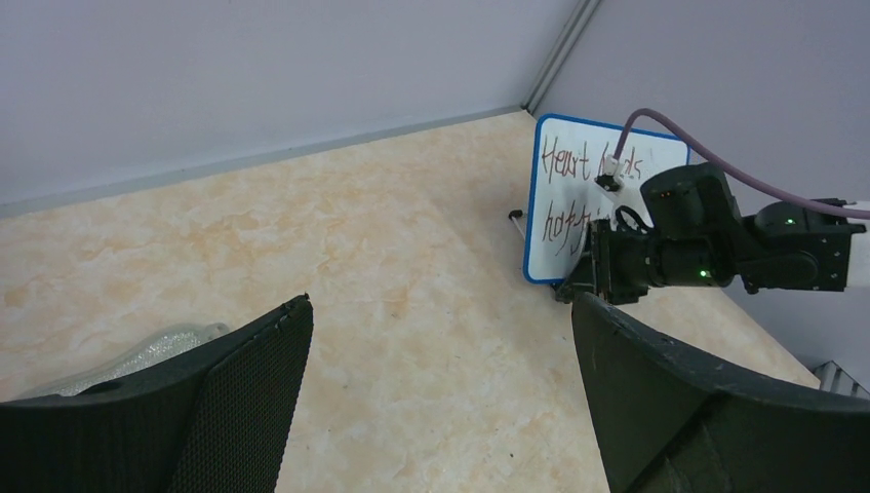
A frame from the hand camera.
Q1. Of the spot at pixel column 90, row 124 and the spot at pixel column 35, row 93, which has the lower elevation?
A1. the spot at pixel column 90, row 124

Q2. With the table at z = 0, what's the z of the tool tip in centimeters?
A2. 29.8 cm

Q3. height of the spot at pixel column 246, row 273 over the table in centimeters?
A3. 0.0 cm

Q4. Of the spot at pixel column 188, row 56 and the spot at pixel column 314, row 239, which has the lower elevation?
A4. the spot at pixel column 314, row 239

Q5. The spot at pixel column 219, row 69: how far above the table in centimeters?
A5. 11.9 cm

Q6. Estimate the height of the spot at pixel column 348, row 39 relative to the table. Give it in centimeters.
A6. 14.9 cm

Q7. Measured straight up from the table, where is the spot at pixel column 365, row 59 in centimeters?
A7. 11.9 cm

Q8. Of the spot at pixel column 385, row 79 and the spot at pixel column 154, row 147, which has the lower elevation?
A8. the spot at pixel column 154, row 147

